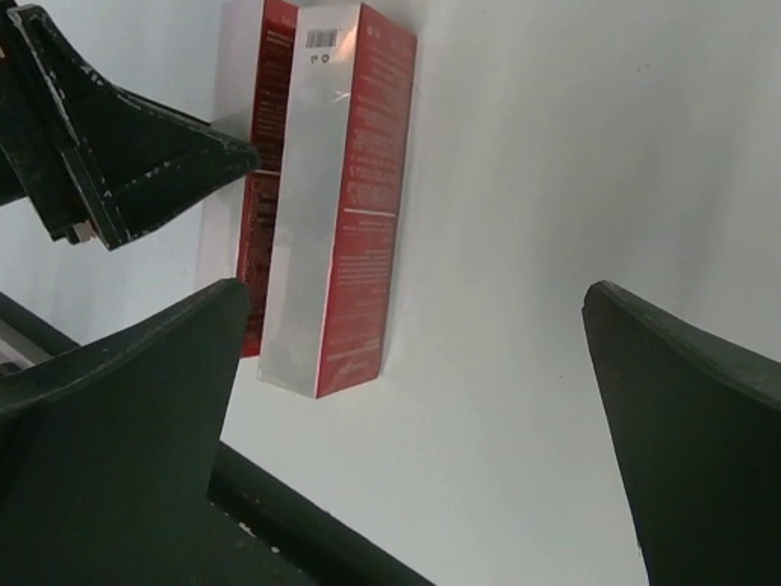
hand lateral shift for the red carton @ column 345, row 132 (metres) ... left 0.034
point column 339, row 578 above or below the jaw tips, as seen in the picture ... below
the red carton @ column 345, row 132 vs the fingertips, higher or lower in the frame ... higher
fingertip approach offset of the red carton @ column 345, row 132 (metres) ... 0.135
